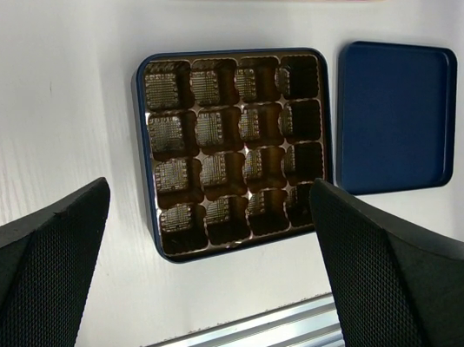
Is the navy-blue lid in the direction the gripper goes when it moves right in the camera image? Yes.
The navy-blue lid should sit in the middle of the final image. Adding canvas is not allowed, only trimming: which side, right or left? Left.
